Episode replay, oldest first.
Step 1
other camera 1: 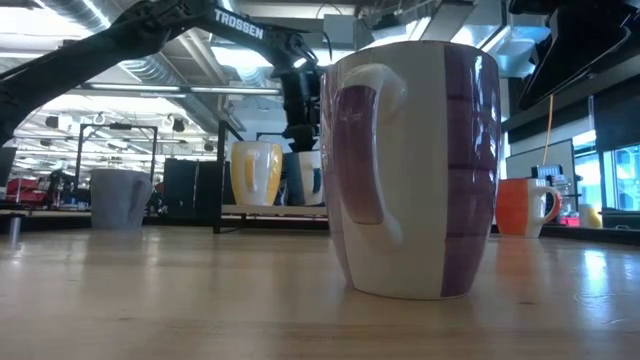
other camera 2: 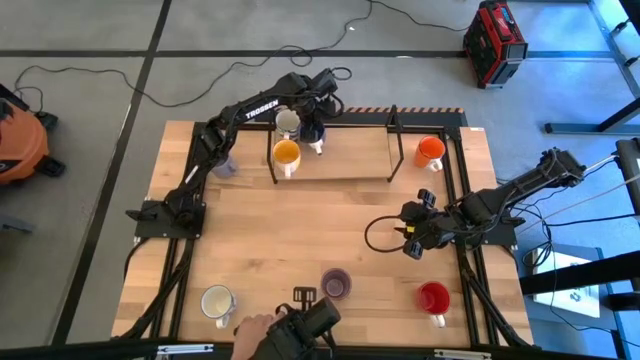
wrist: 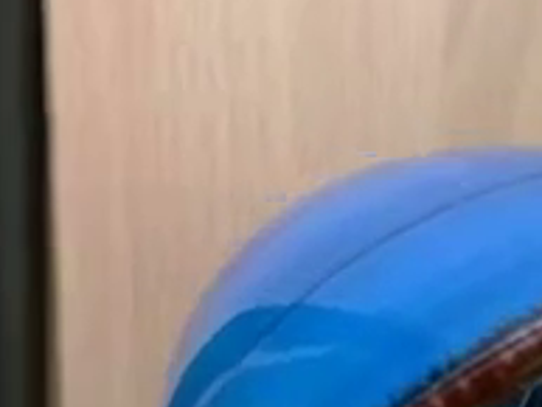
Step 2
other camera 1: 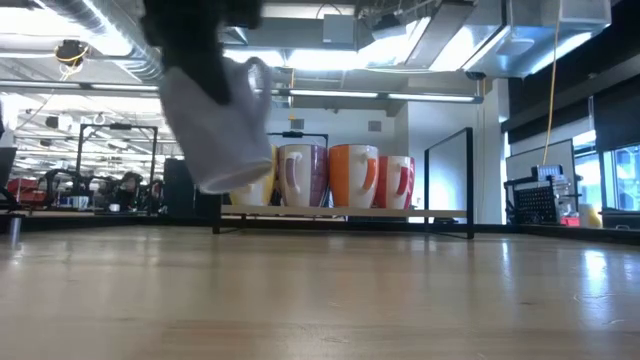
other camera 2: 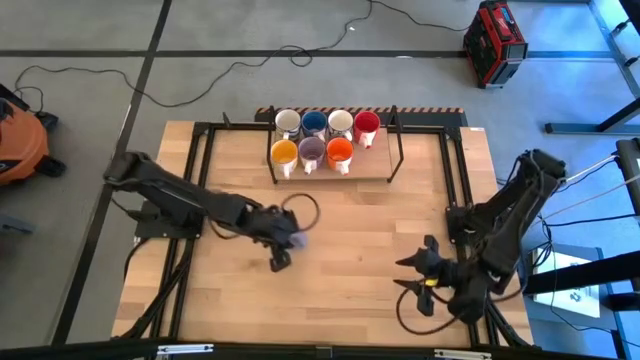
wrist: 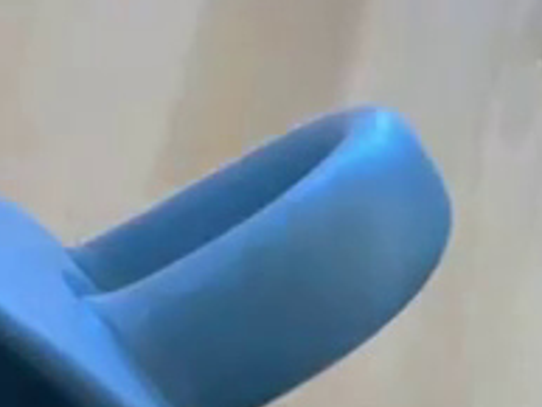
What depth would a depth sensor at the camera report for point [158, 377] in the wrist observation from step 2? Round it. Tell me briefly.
Its depth is about 9 centimetres.
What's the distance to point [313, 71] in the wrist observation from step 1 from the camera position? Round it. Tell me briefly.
18 centimetres, roughly.
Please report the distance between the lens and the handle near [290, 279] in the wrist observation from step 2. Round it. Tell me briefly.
Close to 9 centimetres.
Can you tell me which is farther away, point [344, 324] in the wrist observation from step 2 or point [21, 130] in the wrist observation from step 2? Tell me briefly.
Point [21, 130] in the wrist observation from step 2, I'd say.
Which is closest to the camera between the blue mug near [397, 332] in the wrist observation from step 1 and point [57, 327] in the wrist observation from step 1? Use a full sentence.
The blue mug near [397, 332] in the wrist observation from step 1 is closer to the camera.
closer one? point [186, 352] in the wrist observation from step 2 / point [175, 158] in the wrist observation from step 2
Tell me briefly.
Point [186, 352] in the wrist observation from step 2 sits closer.
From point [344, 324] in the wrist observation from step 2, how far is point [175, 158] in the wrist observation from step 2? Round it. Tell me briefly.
They're about 17 centimetres apart.
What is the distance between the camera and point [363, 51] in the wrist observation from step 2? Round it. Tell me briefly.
29 centimetres.
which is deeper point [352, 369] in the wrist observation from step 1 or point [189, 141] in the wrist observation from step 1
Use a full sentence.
Point [189, 141] in the wrist observation from step 1 is further away.
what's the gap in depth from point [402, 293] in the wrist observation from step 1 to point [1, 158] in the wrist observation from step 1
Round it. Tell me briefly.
Around 11 centimetres, I think.
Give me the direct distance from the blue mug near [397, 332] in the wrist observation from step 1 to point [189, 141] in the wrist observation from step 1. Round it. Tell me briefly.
About 11 centimetres.
